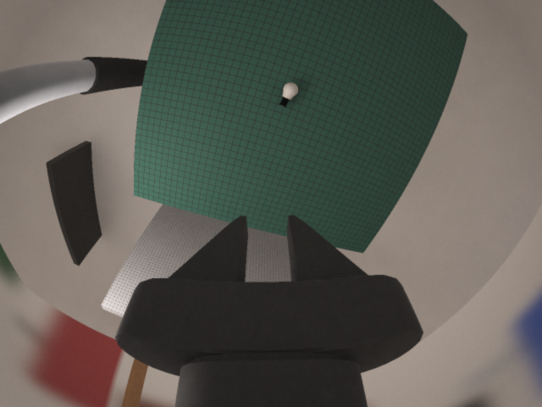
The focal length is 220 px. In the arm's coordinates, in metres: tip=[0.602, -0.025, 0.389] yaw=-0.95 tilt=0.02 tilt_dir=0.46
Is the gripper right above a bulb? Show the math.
Bulb: at (289, 93)
Spot straight below the gripper: (265, 127)
Offset right in the image ≈ 0.042 m
Offset up in the image ≈ 0.068 m
Image right, in the arm's axes = (cos(yaw), sin(yaw)) = (cos(-0.95), sin(-0.95)) = (0.582, -0.813)
Image up, in the arm's axes = (-sin(yaw), cos(yaw)) = (0.813, 0.582)
Move = offset right × image right + offset up × image up = 0.042 × (0.582, -0.813) + 0.068 × (0.813, 0.582) = (0.080, 0.005) m
Goal = tip + move = (0.602, -0.025) + (0.080, 0.005) = (0.682, -0.020) m
Length of the move = √(0.080² + 0.005²) = 0.080 m
Lined up (within 0.02 m)? 0.080 ≥ 0.02, so no
